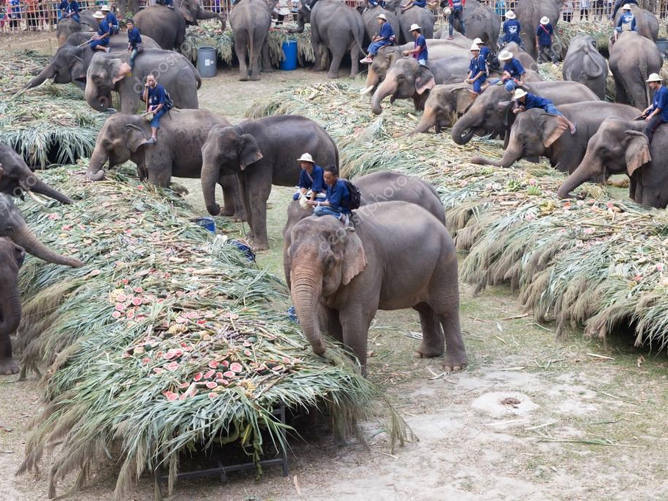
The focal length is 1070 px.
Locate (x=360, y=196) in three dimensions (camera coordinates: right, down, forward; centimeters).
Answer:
(24, -50, 983)

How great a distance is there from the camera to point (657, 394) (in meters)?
8.99

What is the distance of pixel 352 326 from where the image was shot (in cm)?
876

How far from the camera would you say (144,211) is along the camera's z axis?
12.6 metres

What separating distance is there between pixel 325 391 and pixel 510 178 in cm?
685

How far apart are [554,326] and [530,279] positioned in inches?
29.0

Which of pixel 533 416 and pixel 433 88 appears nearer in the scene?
pixel 533 416

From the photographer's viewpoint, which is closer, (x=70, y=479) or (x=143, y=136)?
(x=70, y=479)

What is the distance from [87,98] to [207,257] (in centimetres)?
879

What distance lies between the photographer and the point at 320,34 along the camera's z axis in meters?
24.6

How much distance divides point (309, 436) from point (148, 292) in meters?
2.22

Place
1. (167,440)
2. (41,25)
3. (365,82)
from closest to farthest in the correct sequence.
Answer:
1. (167,440)
2. (365,82)
3. (41,25)

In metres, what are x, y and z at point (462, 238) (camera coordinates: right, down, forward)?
(1.53, -0.14, 12.67)

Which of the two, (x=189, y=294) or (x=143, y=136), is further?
(x=143, y=136)

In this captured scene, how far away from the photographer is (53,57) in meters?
22.1

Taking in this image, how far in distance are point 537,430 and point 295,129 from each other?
6.54 meters

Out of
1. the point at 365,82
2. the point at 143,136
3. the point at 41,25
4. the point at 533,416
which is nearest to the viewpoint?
the point at 533,416

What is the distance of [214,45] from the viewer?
25.1 meters

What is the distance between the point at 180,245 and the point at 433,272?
2.96m

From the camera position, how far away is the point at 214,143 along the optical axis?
13256 millimetres

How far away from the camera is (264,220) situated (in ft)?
44.3

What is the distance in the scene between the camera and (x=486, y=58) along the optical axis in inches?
695

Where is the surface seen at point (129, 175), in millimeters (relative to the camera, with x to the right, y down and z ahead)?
(-2865, -1056, 14926)
